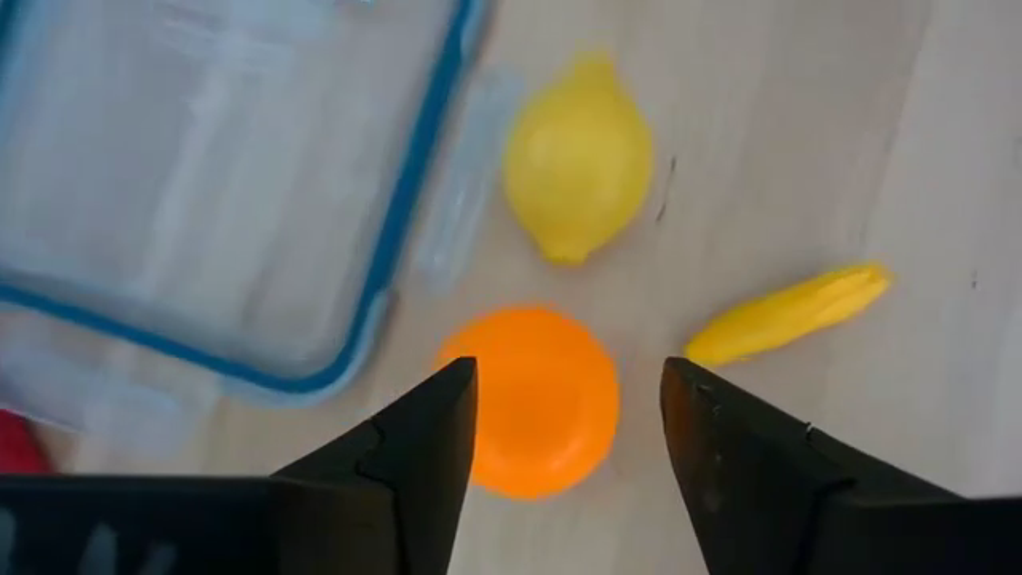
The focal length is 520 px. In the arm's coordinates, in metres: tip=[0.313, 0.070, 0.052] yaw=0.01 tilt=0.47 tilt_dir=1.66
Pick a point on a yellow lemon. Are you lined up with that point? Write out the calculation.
Yellow lemon: at (578, 152)
Where the gripper would land: (556, 373)
Error right in the image ≈ 0.006 m
Error up in the image ≈ 0.057 m
Image right, in the arm's axes = (cos(yaw), sin(yaw)) = (cos(0.01), sin(0.01)) = (1.000, 0.010)
Image up, in the arm's axes = (-sin(yaw), cos(yaw)) = (-0.010, 1.000)
Move = error right × image right + error up × image up = 0.006 × (1.000, 0.010) + 0.057 × (-0.010, 1.000) = (0.005, 0.057) m
New position = tip + move = (0.313, 0.070) + (0.005, 0.057) = (0.318, 0.127) m
Distance to move = √(0.005² + 0.057²) = 0.057 m
Lined up (within 0.02 m)? 0.057 ≥ 0.02, so no
